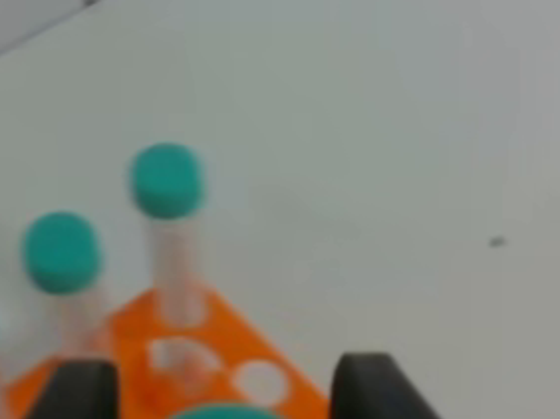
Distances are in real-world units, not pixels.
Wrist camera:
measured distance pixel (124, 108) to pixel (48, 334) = 5 in
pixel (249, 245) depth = 16 in
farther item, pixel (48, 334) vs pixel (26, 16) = pixel (26, 16)
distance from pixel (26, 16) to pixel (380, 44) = 6 in
